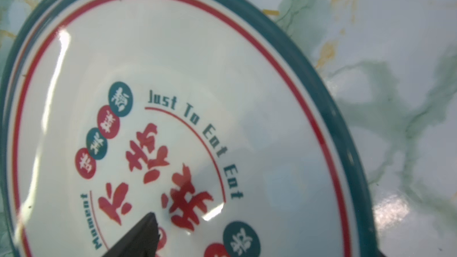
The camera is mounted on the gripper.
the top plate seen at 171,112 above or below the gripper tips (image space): above
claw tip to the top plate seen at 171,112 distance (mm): 63
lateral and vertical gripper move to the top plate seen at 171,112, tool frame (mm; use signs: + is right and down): -36, -42
